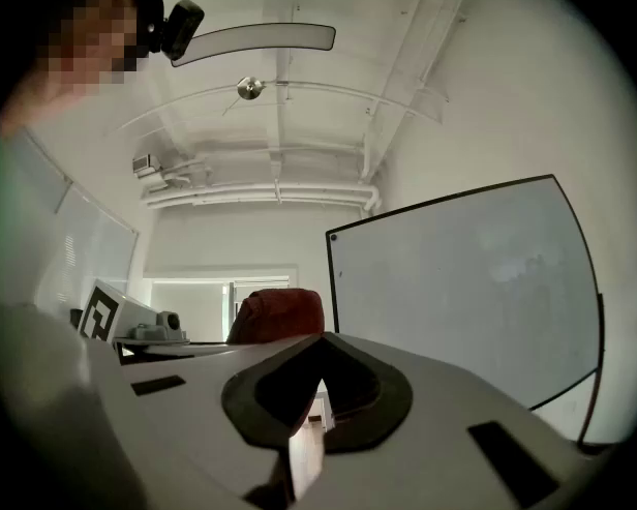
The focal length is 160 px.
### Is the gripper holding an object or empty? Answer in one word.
Empty

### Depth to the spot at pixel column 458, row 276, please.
16.3in

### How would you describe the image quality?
Soft, with wide-angle distortion and dark corners

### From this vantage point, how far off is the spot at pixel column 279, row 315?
5.1in

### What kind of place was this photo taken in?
It is an indoor room with white walls and pipes running near the ceiling.

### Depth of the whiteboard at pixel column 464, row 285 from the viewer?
15.6in

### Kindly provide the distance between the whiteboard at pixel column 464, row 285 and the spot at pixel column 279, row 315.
23.0in

